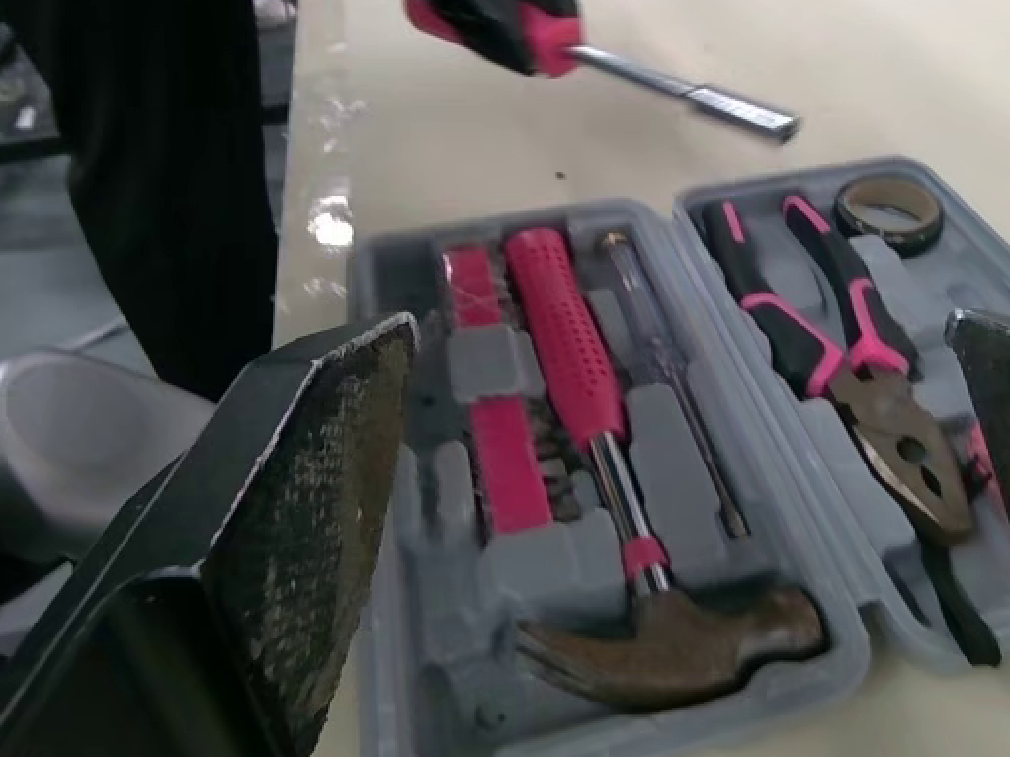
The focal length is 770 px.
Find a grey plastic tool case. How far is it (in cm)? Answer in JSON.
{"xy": [447, 694], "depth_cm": 17.7}
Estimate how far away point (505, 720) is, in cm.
17.8
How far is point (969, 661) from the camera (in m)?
0.184
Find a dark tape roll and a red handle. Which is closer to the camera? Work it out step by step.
Dark tape roll: pixel (910, 236), depth ≈ 30.0 cm
Red handle: pixel (576, 364), depth ≈ 24.8 cm
Comparison: 24.8 < 30.0
Answer: red handle
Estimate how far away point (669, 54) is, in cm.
45.6
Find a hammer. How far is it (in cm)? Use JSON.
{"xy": [690, 655], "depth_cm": 18.0}
